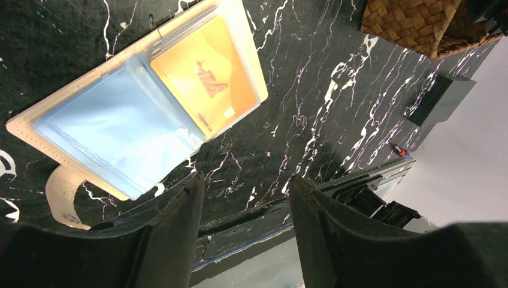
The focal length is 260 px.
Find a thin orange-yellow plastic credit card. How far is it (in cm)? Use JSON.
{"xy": [200, 70], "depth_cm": 17.7}
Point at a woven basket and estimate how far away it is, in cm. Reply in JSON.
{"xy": [428, 25], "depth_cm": 21.2}
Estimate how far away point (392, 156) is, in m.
0.622
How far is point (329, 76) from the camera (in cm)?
28.8
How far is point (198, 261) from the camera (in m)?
0.379
